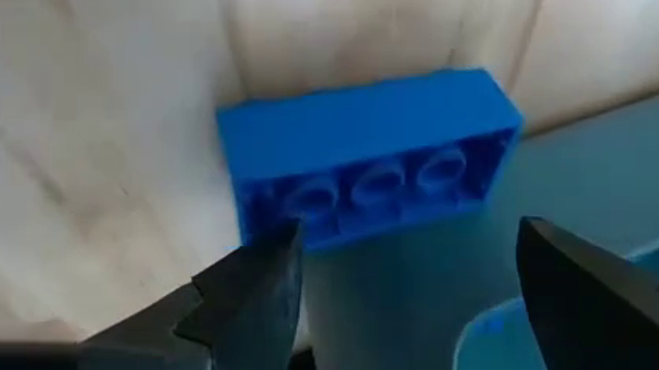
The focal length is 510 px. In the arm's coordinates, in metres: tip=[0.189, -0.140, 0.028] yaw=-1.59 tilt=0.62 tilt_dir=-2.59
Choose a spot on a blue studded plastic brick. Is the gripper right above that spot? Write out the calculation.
Blue studded plastic brick: pixel (372, 159)
Going straight down, the gripper lands at: (386, 195)
Gap right in the picture ≈ -0.004 m
Gap up in the picture ≈ 0.014 m
Picture right, in the arm's axes = (cos(yaw), sin(yaw)) = (cos(-1.59), sin(-1.59)) = (-0.019, -1.000)
Picture up, in the arm's axes = (-sin(yaw), cos(yaw)) = (1.000, -0.019)
Move = gap right · picture right + gap up · picture up = -0.004 · (-0.019, -1.000) + 0.014 · (1.000, -0.019) = (0.014, 0.004) m
New position = tip + move = (0.189, -0.140) + (0.014, 0.004) = (0.203, -0.136) m
Length of the move = √(0.014² + 0.004²) = 0.015 m
Lined up (within 0.02 m)? 0.015 < 0.02, so yes
